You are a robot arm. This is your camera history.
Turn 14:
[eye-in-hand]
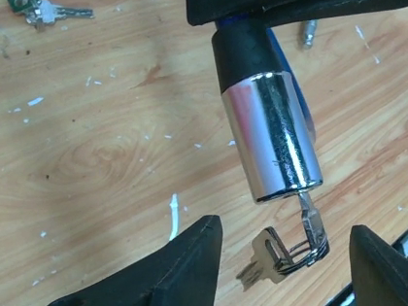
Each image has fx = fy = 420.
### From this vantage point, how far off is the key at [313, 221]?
Approx. 5.1 inches.

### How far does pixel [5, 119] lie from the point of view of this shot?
Approx. 10.3 inches.

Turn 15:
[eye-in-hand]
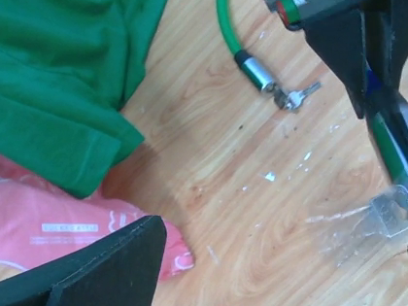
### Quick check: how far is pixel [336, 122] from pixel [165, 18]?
Approx. 10.7 inches.

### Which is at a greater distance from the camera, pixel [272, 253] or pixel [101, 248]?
Pixel [272, 253].

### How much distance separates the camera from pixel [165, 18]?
Approx. 21.4 inches.

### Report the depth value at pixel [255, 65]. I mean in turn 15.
Approx. 16.8 inches.

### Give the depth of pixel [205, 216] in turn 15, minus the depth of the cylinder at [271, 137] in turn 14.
11.8 inches.

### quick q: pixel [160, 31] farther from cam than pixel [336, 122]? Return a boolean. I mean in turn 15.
True

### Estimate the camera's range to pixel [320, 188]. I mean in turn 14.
Approx. 12.7 inches.

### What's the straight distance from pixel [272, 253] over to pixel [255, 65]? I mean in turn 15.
Approx. 7.4 inches.

